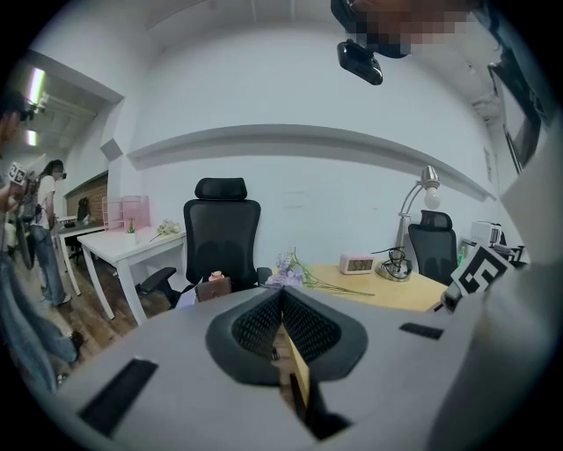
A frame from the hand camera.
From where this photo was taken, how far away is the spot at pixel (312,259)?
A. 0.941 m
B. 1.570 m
A. 0.941 m

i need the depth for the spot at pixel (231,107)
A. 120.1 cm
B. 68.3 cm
B. 68.3 cm

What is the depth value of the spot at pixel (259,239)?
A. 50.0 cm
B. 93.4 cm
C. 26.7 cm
B. 93.4 cm

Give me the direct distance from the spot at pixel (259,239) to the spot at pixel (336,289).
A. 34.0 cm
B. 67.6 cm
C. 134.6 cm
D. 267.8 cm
B. 67.6 cm

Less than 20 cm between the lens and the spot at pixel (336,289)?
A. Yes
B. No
B. No

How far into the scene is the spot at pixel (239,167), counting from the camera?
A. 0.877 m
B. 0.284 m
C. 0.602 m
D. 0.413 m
A. 0.877 m

